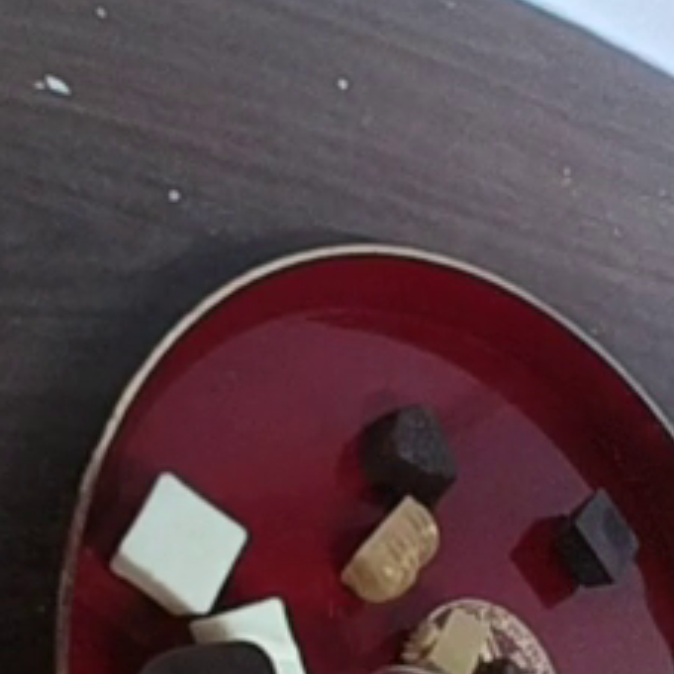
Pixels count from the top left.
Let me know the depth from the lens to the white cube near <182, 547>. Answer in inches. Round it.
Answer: The white cube near <182, 547> sits about 10 in away.
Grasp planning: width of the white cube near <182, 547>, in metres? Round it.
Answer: 0.03 m
